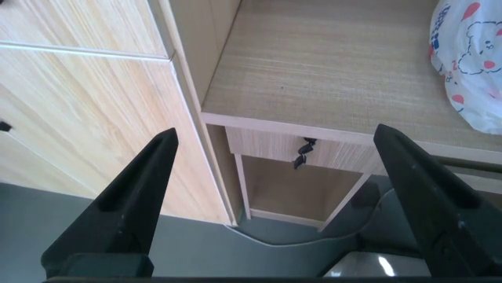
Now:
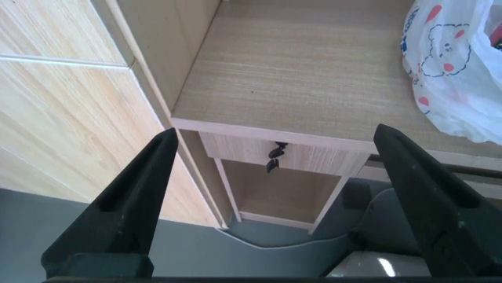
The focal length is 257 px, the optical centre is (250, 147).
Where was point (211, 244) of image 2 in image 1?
[220, 242]
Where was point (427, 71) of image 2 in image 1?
[464, 68]
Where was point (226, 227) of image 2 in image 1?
[236, 224]
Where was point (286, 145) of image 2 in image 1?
[315, 141]
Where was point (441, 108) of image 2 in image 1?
[477, 105]
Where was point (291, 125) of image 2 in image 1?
[324, 121]
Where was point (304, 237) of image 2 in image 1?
[313, 235]
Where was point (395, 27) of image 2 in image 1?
[420, 25]
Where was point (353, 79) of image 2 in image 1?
[382, 77]
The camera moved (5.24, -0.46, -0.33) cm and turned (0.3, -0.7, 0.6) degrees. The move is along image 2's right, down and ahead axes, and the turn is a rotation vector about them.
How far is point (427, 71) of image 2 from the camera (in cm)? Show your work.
Match in image 1: (464, 68)
Lens distortion: small
Without the rotation = (464, 68) rotated by (-0.3, 0.7, -0.6) degrees = (468, 66)
Shift in x = 468 − 427 = 41 px
Pixels from centre = 468 − 250 = 218 px
Depth = (focal length × move right − pixels from centre × move ahead) ÷ shift = (257 × 5.24 − 218 × (-0.33)) ÷ 41 = (1346.68 − (-71.94)) ÷ 41 = 1418.62 ÷ 41 = 34.6 cm
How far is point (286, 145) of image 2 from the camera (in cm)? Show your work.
Match in image 1: (315, 141)
Lens distortion: small
Without the rotation = (315, 141) rotated by (-0.3, 0.7, -0.6) degrees = (318, 142)
Shift in x = 318 − 286 = 32 px
Pixels from centre = 318 − 250 = 68 px
Depth = (focal length × move right − pixels from centre × move ahead) ÷ shift = (257 × 5.24 − 68 × (-0.33)) ÷ 32 = (1346.68 − (-22.44)) ÷ 32 = 1369.12 ÷ 32 = 42.8 cm
